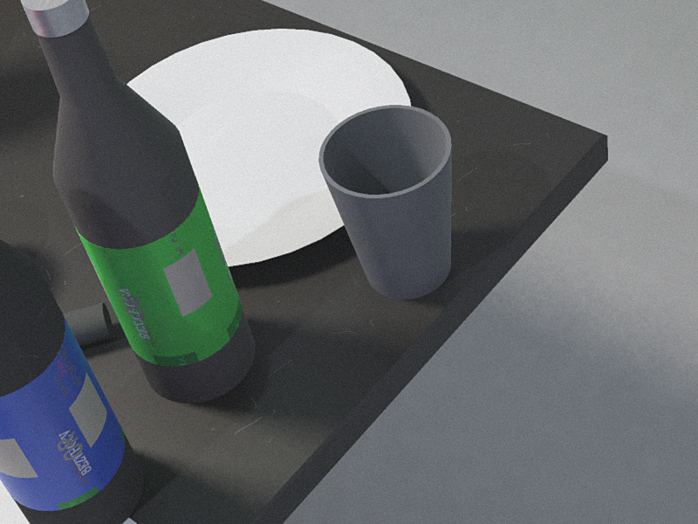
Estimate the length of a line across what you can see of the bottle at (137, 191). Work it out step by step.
Physical span ≈ 7.3 cm
Edges: (71, 216), (193, 172)
Span in pixels = √((193 - 71)² + (216 - 172)²) = 130 px
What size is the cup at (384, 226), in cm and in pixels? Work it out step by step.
Physical span ≈ 12.8 cm
Edges: (384, 106), (384, 295)
Span in pixels = 295 - 106 = 189 px
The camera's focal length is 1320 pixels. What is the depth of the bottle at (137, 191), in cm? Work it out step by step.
Distance from the camera = focal length · physical span / span in pixels = 1320 · 7.3 / 130 = 74.1 cm
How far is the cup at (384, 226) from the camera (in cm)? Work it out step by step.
Distance from the camera = focal length · physical span / span in pixels = 1320 · 12.8 / 189 = 89.4 cm
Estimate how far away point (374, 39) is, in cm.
246.4
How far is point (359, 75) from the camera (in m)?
1.024
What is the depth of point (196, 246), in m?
0.772
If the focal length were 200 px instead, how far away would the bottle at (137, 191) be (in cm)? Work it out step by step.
Distance from the camera = focal length · physical span / span in pixels = 200 · 7.3 / 130 = 11.2 cm
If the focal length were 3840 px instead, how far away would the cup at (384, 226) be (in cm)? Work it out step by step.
Distance from the camera = focal length · physical span / span in pixels = 3840 · 12.8 / 189 = 260.1 cm
